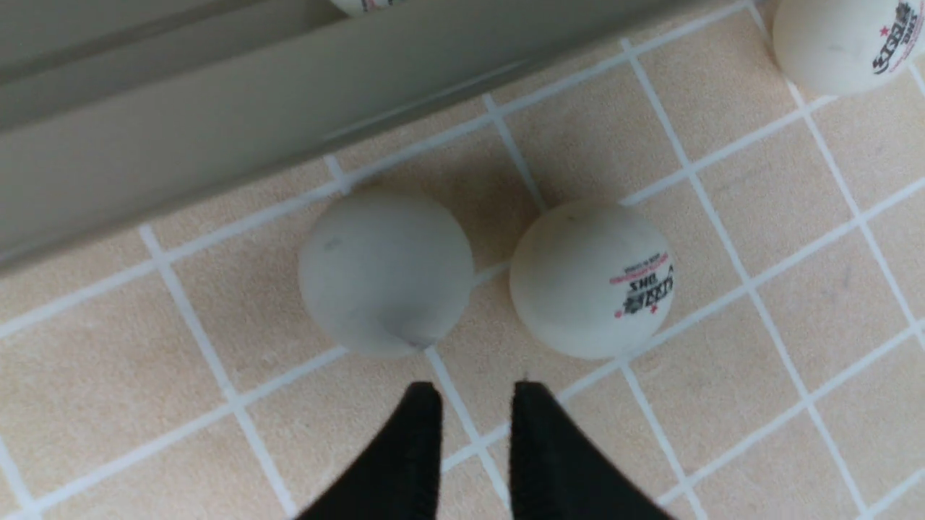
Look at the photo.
Prompt: Reading the objects left to right like words in a sentence, does the logo ball @ <590, 279> come after or before the plain ball @ <386, 274>?
Response: After.

Prompt: Measured horizontally, which is nearer the left border of the photo: the plain ball @ <386, 274> or the logo ball @ <590, 279>?
Response: The plain ball.

